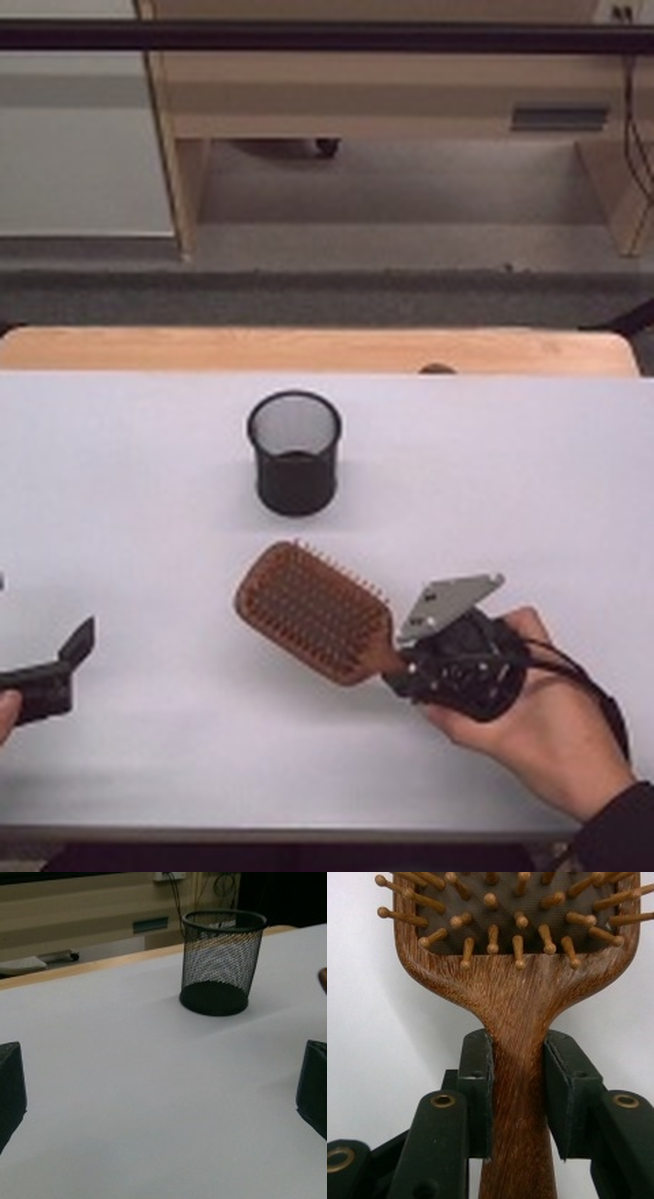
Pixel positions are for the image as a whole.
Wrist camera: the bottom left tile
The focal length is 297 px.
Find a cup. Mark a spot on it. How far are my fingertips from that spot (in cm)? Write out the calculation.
Where the fingertips would meet: at (153, 1054), depth ≈ 11.4 cm
Cup: at (217, 959), depth ≈ 30.3 cm
Forward = object depth − fingertip depth = 30.3 − 11.4 = 18.9 cm
Right of the fingertips ≈ 8.1 cm
Down from the fingertips ≈ -8.5 cm
Distance = √(forward² + right² + down²) = √(18.9² + 8.1² + (-8.5)²) = 22.3 cm
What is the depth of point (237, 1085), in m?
0.246
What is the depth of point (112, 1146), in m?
0.203
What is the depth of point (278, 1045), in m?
0.289
